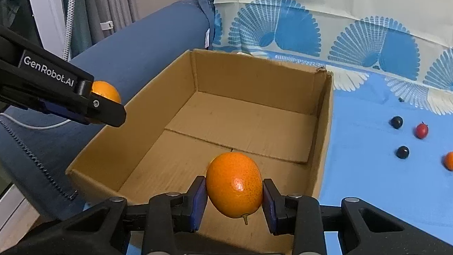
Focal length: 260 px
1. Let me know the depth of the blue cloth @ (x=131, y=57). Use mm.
about 466 mm
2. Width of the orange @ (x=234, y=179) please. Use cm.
about 3.3 cm
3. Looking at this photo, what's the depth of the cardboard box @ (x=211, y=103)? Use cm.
about 51.7 cm
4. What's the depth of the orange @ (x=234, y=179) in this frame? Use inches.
about 4.9 in
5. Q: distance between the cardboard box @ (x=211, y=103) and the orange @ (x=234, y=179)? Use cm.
about 40.1 cm
